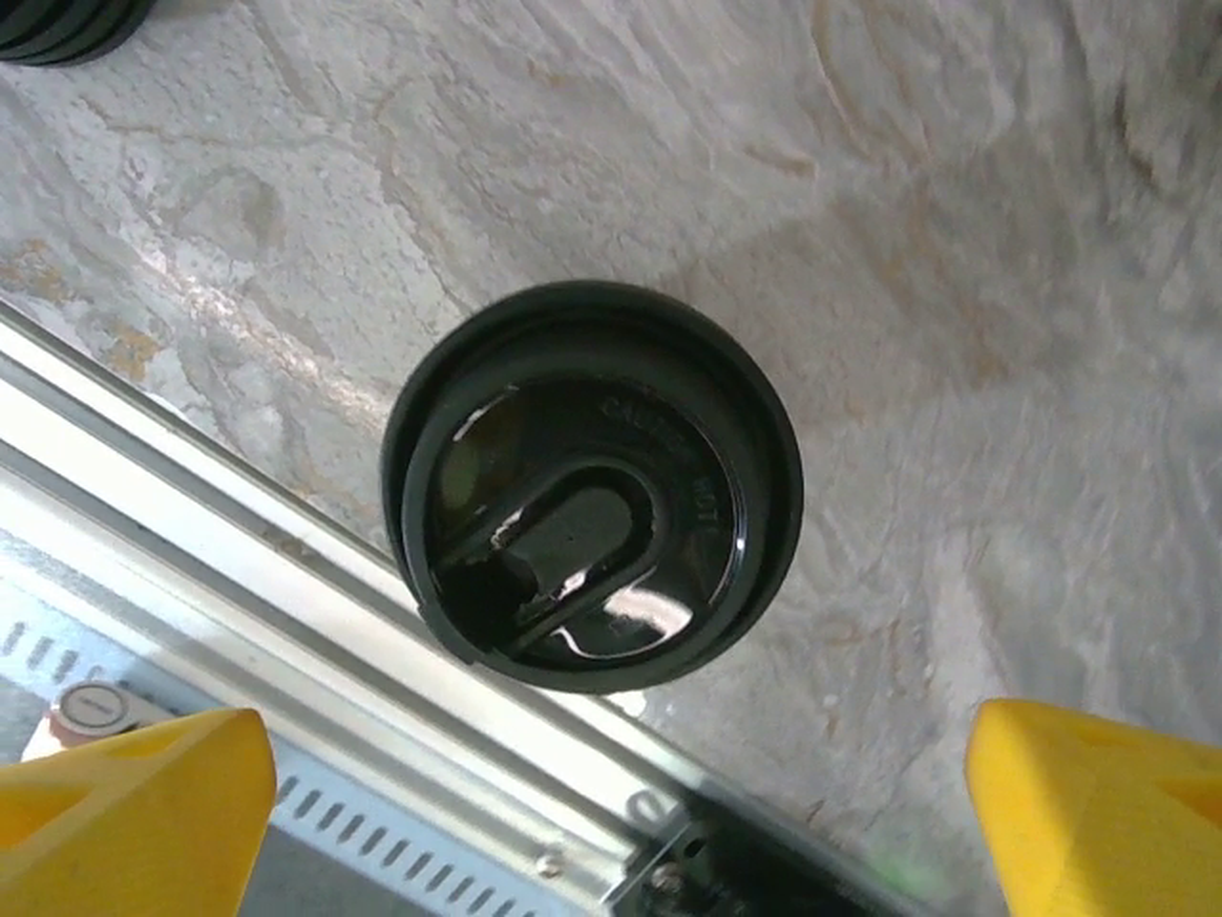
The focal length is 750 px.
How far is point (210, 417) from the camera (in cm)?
26.5
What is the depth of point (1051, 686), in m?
0.30
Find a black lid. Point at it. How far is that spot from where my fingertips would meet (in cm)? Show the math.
Where the fingertips would meet: pixel (621, 741), depth ≈ 9.3 cm
Black lid: pixel (592, 472), depth ≈ 14.0 cm
Ahead = object depth − fingertip depth = 14.0 − 9.3 = 4.7 cm
Right of the fingertips ≈ -0.5 cm
Down from the fingertips ≈ -3.3 cm
Straight-line distance = √(ahead² + right² + down²) = √(4.7² + (-0.5)² + (-3.3)²) = 5.8 cm
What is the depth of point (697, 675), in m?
0.30
